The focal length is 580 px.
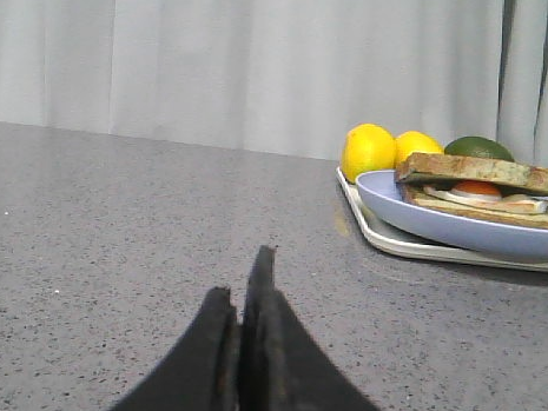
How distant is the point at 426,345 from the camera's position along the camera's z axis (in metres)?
0.35

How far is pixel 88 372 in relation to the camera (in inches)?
11.20

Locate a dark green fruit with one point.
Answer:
(480, 150)

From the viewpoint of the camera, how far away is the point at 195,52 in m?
0.76

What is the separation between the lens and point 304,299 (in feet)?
1.27

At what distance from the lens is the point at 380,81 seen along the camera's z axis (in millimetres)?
777

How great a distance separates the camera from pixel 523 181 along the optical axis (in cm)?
51.2

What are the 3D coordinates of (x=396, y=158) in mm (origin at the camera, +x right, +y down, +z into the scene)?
(141, -54, 673)

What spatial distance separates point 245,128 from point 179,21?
16.6 centimetres

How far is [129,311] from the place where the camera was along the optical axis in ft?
1.13

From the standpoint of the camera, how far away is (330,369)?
0.09 metres

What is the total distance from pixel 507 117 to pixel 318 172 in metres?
0.27

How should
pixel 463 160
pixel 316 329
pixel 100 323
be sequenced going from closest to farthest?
pixel 100 323
pixel 316 329
pixel 463 160

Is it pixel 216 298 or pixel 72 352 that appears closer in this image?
pixel 216 298

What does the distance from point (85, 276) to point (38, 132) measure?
1.485ft

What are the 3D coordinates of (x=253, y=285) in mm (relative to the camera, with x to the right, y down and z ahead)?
(-4, 17, 124)

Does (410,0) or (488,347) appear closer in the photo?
(488,347)

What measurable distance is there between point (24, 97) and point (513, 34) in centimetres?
65.3
